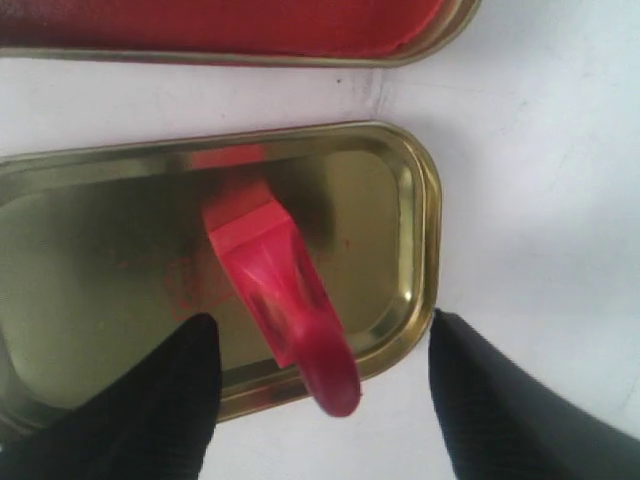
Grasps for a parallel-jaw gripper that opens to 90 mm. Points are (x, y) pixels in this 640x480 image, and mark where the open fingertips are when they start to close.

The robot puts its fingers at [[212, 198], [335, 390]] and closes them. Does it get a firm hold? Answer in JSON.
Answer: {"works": true}

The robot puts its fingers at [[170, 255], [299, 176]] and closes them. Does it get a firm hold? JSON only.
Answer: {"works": false, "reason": "misses"}

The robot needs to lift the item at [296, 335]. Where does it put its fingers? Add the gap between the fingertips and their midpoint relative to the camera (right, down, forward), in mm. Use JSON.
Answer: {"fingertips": [[224, 341], [356, 263]], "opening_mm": 40, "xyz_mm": [-7, 22, 131]}

